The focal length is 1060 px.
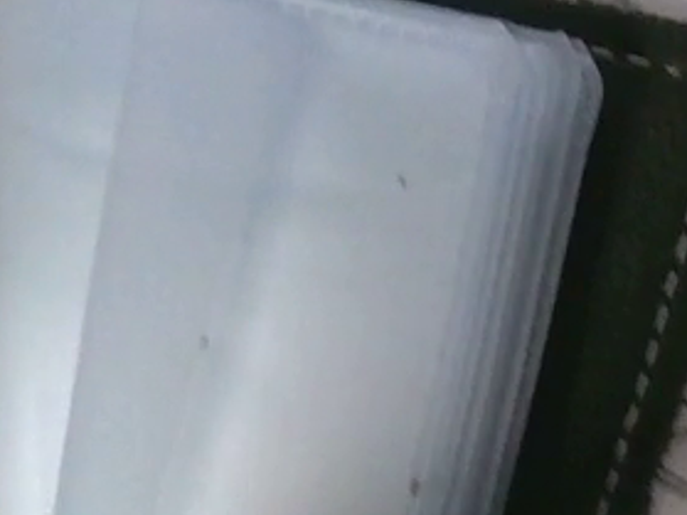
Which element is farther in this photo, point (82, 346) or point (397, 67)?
point (82, 346)

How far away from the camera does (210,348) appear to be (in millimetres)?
97

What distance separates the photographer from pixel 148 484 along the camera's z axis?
0.10 m

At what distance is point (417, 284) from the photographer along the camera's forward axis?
8.5cm

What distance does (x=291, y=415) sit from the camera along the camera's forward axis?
93mm

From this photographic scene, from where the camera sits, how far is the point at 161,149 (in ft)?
0.32

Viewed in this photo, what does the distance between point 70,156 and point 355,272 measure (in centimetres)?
3.3

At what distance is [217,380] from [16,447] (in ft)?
0.10

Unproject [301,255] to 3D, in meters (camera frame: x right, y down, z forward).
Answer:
(-0.003, 0.000, 0.091)

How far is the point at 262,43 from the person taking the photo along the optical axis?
0.298ft

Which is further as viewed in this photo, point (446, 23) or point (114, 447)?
point (114, 447)

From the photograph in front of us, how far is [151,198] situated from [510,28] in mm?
36

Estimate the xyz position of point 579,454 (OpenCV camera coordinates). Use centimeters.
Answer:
(2.0, 1.7, 8.9)

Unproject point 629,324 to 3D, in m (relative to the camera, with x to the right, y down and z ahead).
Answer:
(0.024, 0.006, 0.086)

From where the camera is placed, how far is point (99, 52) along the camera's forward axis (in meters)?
0.10

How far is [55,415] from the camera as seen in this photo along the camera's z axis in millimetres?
109

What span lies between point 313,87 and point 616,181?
0.03 metres

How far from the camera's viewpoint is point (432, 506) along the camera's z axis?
0.285 ft

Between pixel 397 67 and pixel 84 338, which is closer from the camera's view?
pixel 397 67
